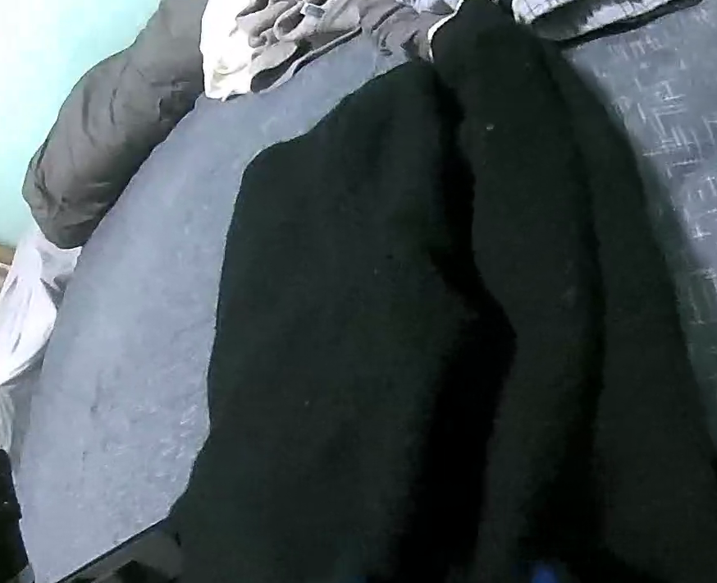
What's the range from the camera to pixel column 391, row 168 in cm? 18.7 cm.
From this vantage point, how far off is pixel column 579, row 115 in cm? 17.0 cm.
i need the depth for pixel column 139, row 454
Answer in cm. 38.3 cm.
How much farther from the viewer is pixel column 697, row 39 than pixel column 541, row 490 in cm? 7.3 cm.
